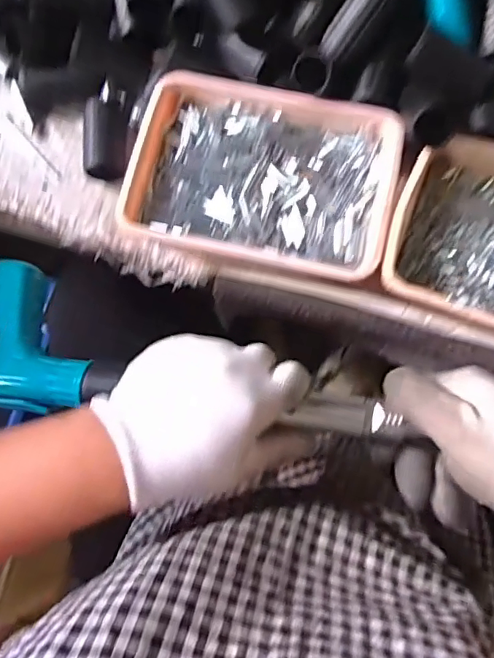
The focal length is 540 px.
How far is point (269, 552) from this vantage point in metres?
0.298

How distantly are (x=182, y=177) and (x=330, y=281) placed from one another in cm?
14.4

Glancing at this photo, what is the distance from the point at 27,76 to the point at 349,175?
27.7cm

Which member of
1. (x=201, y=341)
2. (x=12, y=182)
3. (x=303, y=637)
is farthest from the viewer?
(x=12, y=182)

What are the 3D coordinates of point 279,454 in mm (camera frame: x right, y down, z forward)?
(19, 73, 322)

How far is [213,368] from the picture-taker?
29.9 cm

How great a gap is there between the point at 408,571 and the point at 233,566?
10.1cm

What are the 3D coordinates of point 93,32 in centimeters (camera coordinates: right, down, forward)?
(-12.6, -24.3, 42.8)

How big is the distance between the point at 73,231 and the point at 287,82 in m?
0.209

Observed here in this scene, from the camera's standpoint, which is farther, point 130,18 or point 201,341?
point 130,18

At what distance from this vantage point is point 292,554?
30.2 cm

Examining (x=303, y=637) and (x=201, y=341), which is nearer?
(x=303, y=637)

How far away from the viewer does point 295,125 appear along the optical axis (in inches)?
16.83

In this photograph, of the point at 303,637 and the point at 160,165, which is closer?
the point at 303,637

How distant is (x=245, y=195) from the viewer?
1.377 ft

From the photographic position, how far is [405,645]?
0.250m

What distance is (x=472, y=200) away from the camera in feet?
1.388

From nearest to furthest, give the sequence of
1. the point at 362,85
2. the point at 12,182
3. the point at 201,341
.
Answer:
1. the point at 201,341
2. the point at 362,85
3. the point at 12,182

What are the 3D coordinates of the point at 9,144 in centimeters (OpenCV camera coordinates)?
(-20.8, -16.2, 46.3)

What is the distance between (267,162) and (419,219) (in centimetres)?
12.9

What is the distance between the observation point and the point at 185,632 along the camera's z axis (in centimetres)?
24.4

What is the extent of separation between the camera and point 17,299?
38.2 centimetres

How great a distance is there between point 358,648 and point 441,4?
0.426 meters
